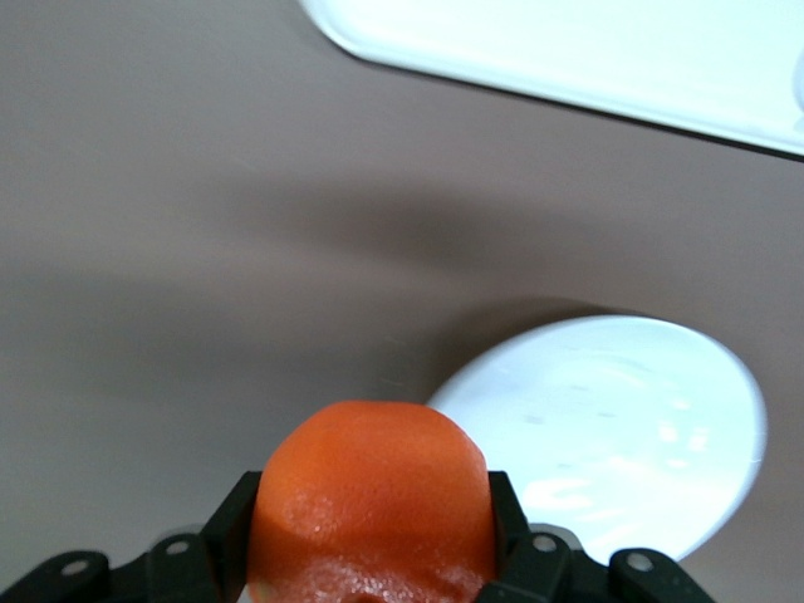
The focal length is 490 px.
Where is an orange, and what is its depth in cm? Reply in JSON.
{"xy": [372, 509], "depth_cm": 11.2}
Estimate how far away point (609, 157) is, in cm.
25.8
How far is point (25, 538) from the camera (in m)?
0.33
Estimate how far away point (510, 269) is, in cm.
27.9
